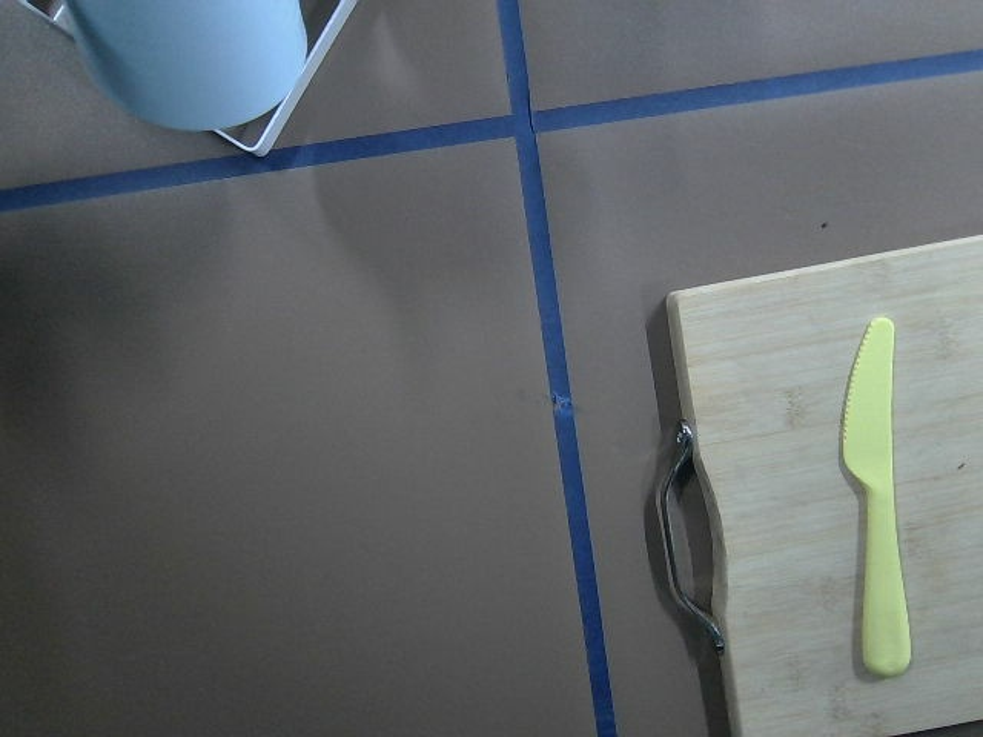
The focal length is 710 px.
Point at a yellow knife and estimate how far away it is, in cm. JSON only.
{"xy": [873, 490], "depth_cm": 34.0}
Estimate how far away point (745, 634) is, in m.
0.346
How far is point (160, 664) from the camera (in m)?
0.351
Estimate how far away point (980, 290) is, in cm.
33.5
